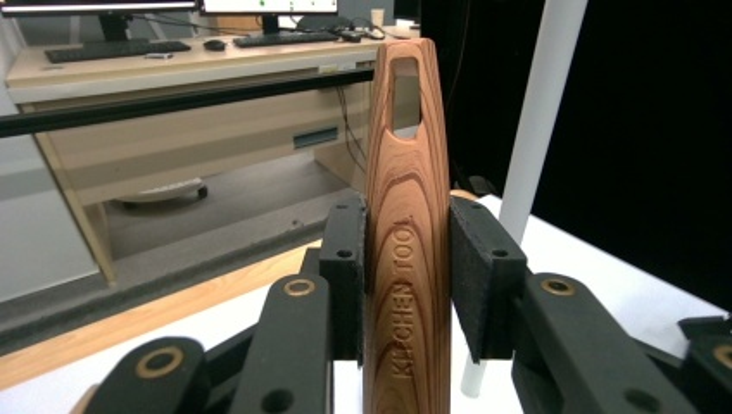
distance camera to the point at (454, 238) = 3.7 inches
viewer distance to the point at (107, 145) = 50.6 inches
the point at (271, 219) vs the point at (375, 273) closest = the point at (375, 273)
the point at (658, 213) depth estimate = 38.2 inches
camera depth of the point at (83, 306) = 53.2 inches
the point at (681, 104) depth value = 33.9 inches
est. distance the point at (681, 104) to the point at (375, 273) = 42.7 inches
